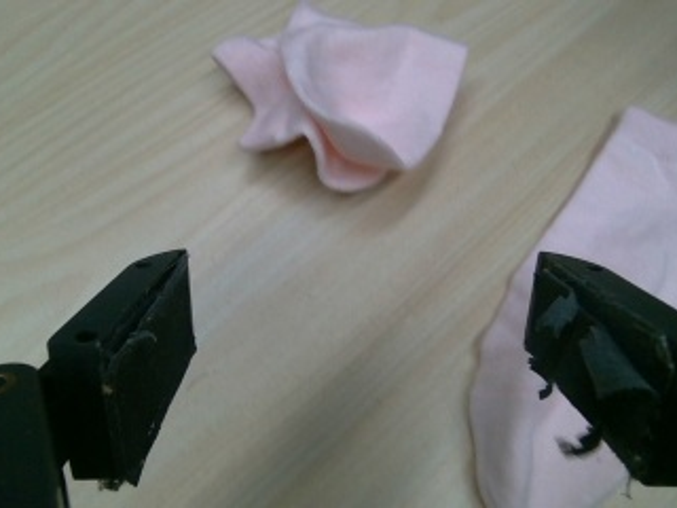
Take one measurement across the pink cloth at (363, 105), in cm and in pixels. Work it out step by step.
Real size ≈ 9.7 cm
Edge pixels: (221, 65), (443, 128)
Size in the image = √((443 − 221)² + (128 − 65)²) = 231 px
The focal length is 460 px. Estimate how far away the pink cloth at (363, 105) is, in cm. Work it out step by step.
Distance = focal length × real size / size in the image = 460 × 9.7 / 231 = 19.3 cm
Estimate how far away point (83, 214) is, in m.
0.183
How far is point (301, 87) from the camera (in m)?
0.162
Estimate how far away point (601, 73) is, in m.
0.217
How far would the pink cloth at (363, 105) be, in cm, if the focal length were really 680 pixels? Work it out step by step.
Distance = focal length × real size / size in the image = 680 × 9.7 / 231 = 28.6 cm
